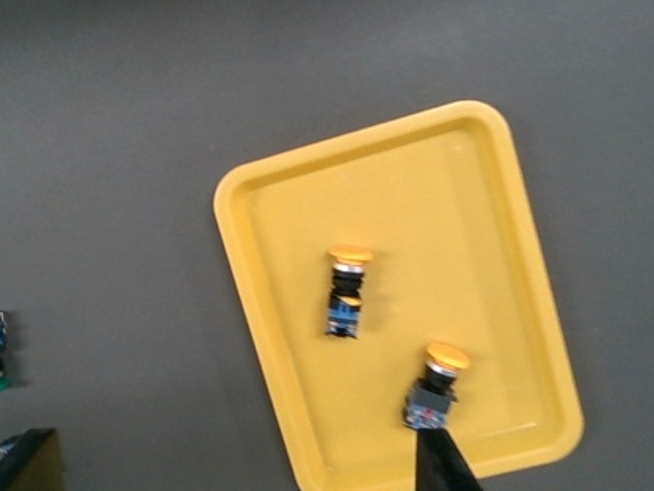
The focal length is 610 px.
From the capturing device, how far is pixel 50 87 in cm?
56.0

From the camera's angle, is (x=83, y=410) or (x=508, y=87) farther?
(x=83, y=410)

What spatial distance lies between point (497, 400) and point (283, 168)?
0.297m

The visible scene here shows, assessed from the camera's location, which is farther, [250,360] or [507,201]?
[250,360]

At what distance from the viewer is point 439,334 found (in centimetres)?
58.4

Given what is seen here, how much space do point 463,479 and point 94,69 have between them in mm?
542

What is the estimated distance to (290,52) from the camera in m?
0.554

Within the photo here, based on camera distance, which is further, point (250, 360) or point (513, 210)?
point (250, 360)

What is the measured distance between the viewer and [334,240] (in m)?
0.573

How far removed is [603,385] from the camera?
1.933 ft

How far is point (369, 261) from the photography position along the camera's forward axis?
55.4cm

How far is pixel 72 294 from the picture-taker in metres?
0.587

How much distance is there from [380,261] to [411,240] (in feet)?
0.113

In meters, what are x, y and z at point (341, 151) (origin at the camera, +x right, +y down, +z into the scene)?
(0.012, -0.084, 0.546)

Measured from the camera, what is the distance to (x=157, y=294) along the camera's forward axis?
1.920 feet

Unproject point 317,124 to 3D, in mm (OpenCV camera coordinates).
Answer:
(-10, -112, 562)

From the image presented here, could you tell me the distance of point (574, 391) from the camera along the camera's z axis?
57.0 cm

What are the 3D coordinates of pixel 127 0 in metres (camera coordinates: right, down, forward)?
(-0.187, -0.230, 0.549)

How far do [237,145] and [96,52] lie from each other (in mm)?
162

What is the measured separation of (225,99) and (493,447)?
0.410 m

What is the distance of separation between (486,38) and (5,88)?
17.95 inches
